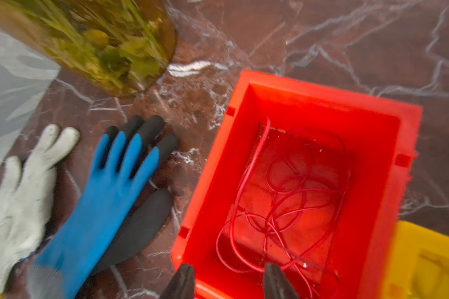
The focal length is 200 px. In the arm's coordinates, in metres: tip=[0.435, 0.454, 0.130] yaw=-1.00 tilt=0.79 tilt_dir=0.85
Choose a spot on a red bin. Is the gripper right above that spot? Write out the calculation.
Red bin: at (336, 97)
Going straight down, the gripper lands at: (258, 245)
Offset right in the image ≈ 0.065 m
Offset up in the image ≈ 0.097 m
Image right, in the arm's axes = (cos(yaw), sin(yaw)) = (cos(-1.00), sin(-1.00)) = (0.540, -0.841)
Image up, in the arm's axes = (-sin(yaw), cos(yaw)) = (0.841, 0.540)
Move = offset right × image right + offset up × image up = 0.065 × (0.540, -0.841) + 0.097 × (0.841, 0.540) = (0.117, -0.002) m
Goal = tip + move = (0.435, 0.454) + (0.117, -0.002) = (0.552, 0.452) m
Length of the move = √(0.117² + (-0.002)²) = 0.117 m
Lined up (within 0.02 m)? 0.117 ≥ 0.02, so no
